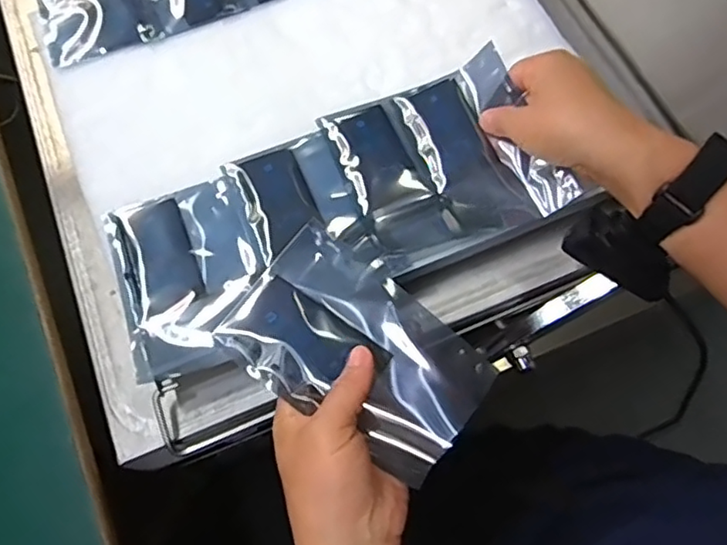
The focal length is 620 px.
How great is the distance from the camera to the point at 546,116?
1.304 ft

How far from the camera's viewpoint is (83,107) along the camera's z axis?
0.498m

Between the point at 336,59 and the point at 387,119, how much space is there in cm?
7.3

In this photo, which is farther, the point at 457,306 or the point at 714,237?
the point at 457,306

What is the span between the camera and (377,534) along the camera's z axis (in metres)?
0.313

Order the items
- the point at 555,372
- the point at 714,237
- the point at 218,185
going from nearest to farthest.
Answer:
the point at 714,237
the point at 218,185
the point at 555,372

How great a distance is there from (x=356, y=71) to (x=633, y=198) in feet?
0.808

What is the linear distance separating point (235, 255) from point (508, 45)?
29.0cm

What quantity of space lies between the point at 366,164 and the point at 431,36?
0.442 ft

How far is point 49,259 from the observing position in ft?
1.559

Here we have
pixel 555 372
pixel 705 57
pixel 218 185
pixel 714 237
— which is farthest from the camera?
pixel 555 372

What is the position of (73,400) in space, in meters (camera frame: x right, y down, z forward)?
(-0.199, 0.088, 0.423)

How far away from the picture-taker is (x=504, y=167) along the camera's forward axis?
1.505ft

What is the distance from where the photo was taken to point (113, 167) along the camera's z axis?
477mm

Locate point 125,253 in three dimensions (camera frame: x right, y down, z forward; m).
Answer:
(-0.173, -0.014, 0.448)

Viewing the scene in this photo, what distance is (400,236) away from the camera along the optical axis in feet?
1.471

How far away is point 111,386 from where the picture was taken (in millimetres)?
443

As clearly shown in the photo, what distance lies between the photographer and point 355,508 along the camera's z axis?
0.308 metres

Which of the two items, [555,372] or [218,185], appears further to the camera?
[555,372]

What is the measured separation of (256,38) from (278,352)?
294 mm

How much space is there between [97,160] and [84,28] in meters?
0.128

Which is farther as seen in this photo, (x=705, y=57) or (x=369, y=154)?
(x=369, y=154)

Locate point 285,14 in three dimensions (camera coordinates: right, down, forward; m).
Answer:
(-0.067, -0.222, 0.529)
